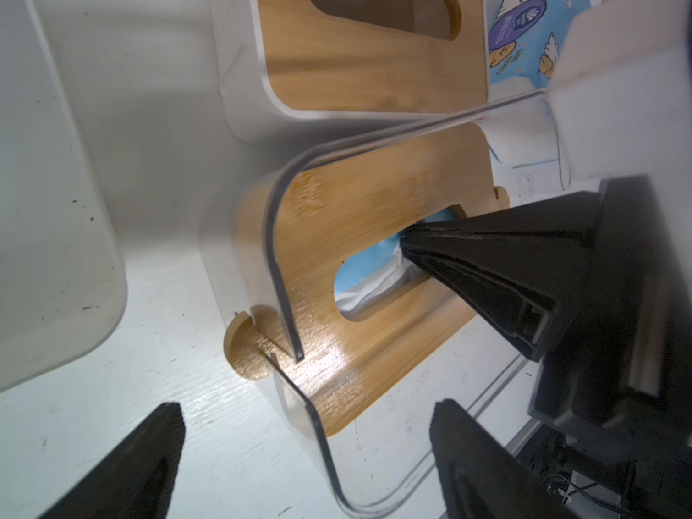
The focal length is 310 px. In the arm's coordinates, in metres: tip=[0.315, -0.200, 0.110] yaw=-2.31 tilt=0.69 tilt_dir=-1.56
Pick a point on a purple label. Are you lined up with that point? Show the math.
Purple label: at (524, 16)
Where the gripper would land if it went straight down: (221, 329)
Gap right in the image ≈ 0.254 m
Gap up in the image ≈ 0.232 m
Image right, in the arm's axes = (cos(yaw), sin(yaw)) = (cos(-2.31), sin(-2.31)) = (-0.674, -0.739)
Image up, in the arm's axes = (-sin(yaw), cos(yaw)) = (0.739, -0.674)
Move = gap right × image right + gap up × image up = 0.254 × (-0.674, -0.739) + 0.232 × (0.739, -0.674) = (0.000, -0.344) m
New position = tip + move = (0.315, -0.200) + (0.000, -0.344) = (0.315, -0.544) m
Distance to move = √(0.000² + (-0.344)²) = 0.344 m
Lined up (within 0.02 m)? 0.344 ≥ 0.02, so no
